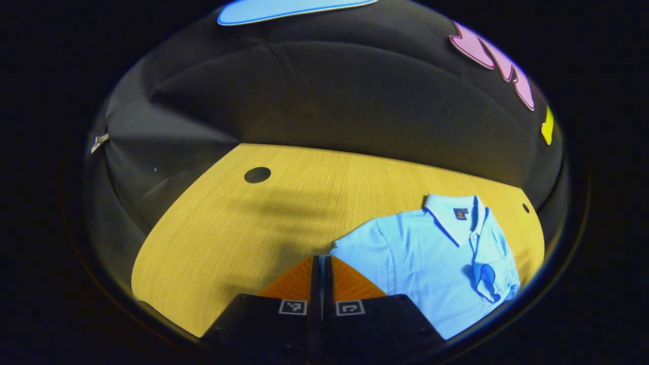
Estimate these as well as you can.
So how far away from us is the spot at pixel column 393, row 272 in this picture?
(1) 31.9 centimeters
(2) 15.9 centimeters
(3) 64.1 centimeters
2

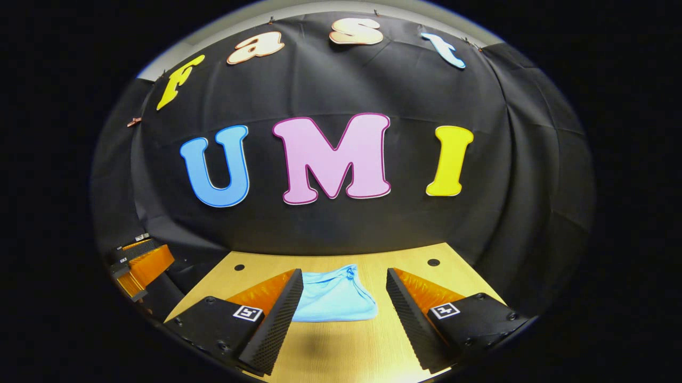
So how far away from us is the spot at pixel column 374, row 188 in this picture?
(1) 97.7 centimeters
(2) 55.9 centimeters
2

